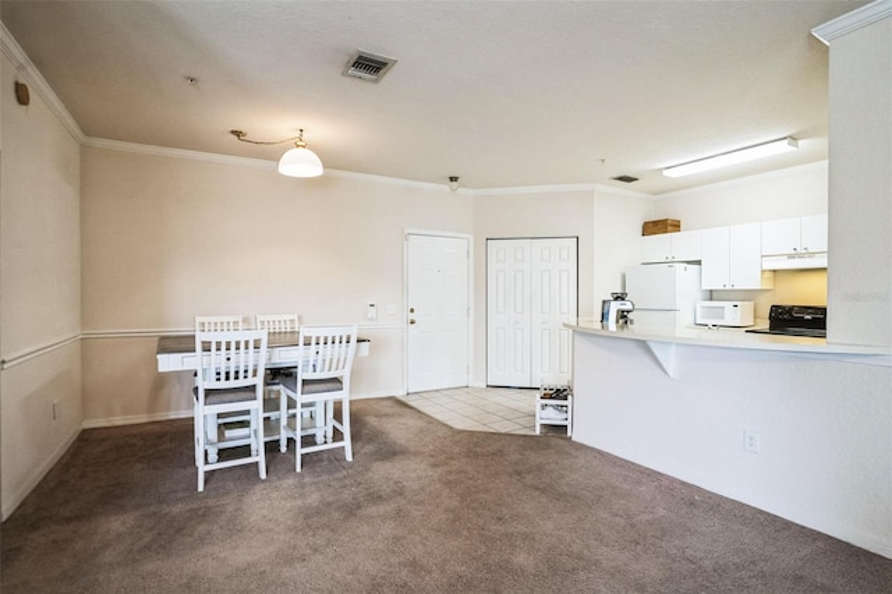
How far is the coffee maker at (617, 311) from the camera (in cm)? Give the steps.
Edge pixels: (615, 292), (615, 330)
Physical span ≈ 32.2 cm
Span in pixels = 330 - 292 = 38 px
Focal length ≈ 450 px
Depth = focal length · physical span / span in pixels = 450 · 32.2 / 38 = 381.3 cm
